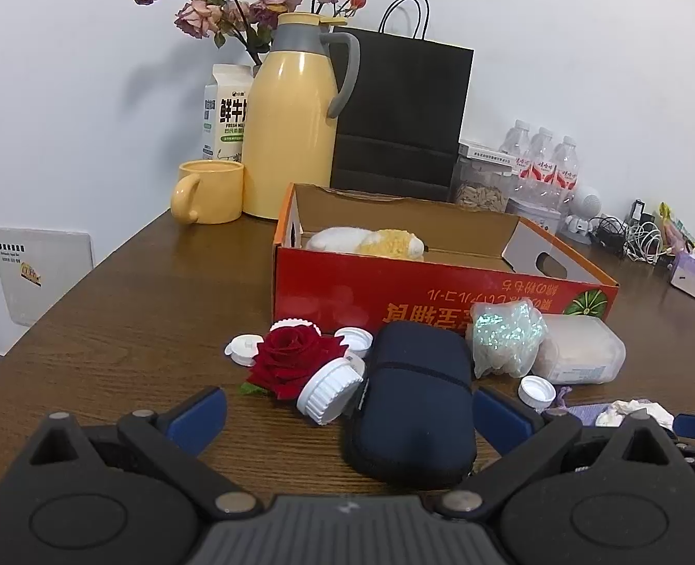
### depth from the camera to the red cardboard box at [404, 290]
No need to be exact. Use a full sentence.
From the lens, the red cardboard box at [404, 290] is about 292 mm away.

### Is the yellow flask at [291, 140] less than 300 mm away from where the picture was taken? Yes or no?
no

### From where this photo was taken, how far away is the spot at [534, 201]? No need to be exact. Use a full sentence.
The picture puts the spot at [534, 201] at a depth of 750 mm.

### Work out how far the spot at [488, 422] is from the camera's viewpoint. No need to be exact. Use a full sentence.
The spot at [488, 422] is at a depth of 120 mm.

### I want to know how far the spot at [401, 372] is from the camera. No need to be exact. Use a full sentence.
In camera coordinates, the spot at [401, 372] has a depth of 231 mm.

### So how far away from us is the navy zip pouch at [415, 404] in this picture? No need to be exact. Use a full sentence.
The distance between the lens and the navy zip pouch at [415, 404] is 208 mm.

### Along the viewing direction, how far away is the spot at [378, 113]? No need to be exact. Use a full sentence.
The estimated depth of the spot at [378, 113] from the camera is 634 mm.

